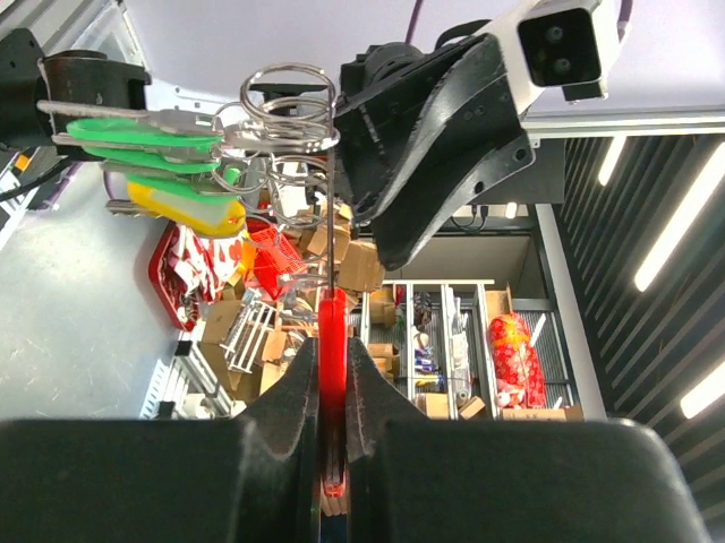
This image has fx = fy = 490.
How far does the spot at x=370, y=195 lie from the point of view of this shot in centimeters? Roughly 23 cm.
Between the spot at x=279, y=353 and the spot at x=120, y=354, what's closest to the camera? The spot at x=120, y=354 is closer to the camera.
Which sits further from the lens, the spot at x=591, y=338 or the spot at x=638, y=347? The more distant is the spot at x=591, y=338.
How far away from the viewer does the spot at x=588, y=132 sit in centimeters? Somewhere near 83 cm.
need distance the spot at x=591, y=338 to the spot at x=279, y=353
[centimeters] I get 288 cm.
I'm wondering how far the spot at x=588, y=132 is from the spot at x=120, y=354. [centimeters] Estimated: 81 cm.
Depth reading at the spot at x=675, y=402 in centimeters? Estimated at 343 cm.
